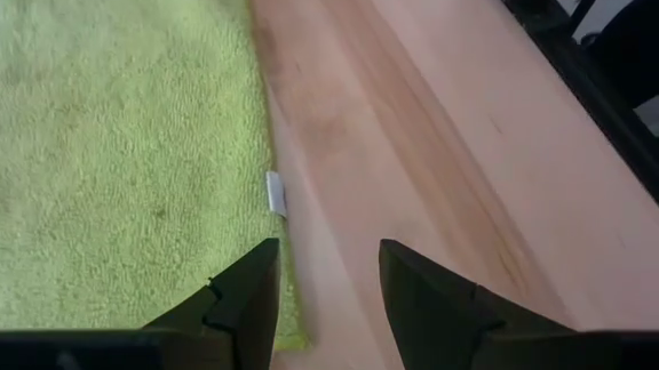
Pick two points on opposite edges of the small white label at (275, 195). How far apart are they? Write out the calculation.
Physical size ≈ 2.2 cm
Endpoints: (273, 170), (278, 215)
Size in pixels = sqrt((278 - 273)^2 + (215 - 170)^2) = 45 px
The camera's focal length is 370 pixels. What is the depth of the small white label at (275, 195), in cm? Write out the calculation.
Depth = focal length * physical size / size in pixels = 370 * 2.2 / 45 = 18.1 cm
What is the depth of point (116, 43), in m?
0.207
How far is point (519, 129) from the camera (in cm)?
17.8
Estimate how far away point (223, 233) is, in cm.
16.7
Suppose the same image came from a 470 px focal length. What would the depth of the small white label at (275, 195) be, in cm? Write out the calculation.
Depth = focal length * physical size / size in pixels = 470 * 2.2 / 45 = 23.0 cm
